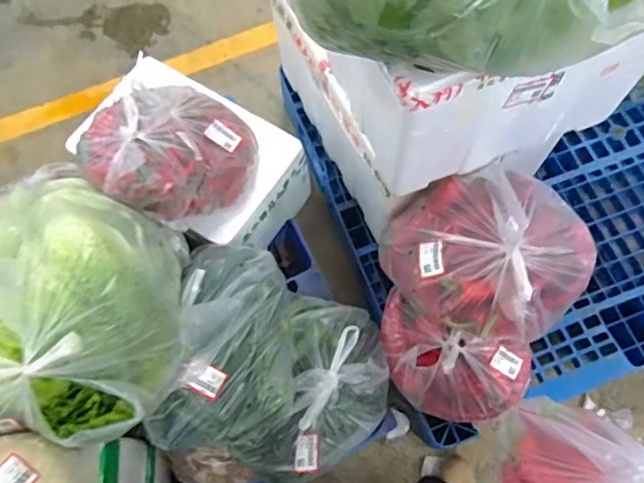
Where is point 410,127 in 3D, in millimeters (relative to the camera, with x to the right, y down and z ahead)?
(124, -160, 759)

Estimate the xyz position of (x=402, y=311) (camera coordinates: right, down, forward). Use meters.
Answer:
(0.171, 0.150, 1.151)

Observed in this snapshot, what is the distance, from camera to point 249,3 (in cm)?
182.8

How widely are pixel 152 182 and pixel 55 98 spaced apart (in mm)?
1053

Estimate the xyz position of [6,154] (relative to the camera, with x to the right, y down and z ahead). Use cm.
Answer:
(-95.9, -26.3, 165.5)

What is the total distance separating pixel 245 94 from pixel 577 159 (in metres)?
0.983

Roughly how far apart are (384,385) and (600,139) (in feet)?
2.893

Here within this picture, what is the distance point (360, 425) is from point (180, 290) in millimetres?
453

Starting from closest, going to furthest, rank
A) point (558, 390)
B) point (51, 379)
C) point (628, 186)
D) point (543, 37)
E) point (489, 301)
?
1. point (543, 37)
2. point (51, 379)
3. point (489, 301)
4. point (558, 390)
5. point (628, 186)

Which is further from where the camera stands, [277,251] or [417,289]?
[277,251]

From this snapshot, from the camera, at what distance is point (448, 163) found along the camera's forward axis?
3.100ft

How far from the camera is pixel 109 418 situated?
74.3 cm

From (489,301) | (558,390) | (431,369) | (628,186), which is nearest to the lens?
(489,301)

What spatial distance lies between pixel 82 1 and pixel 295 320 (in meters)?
1.468

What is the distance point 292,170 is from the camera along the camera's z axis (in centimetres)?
120.8

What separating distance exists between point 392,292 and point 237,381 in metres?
0.394

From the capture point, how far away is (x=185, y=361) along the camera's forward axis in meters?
0.924

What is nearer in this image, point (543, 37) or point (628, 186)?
point (543, 37)

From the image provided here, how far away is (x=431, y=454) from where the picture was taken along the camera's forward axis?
1.289m

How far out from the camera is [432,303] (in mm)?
1023

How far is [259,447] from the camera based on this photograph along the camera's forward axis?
102.2cm

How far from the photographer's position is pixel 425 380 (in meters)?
1.107

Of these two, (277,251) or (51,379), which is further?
(277,251)
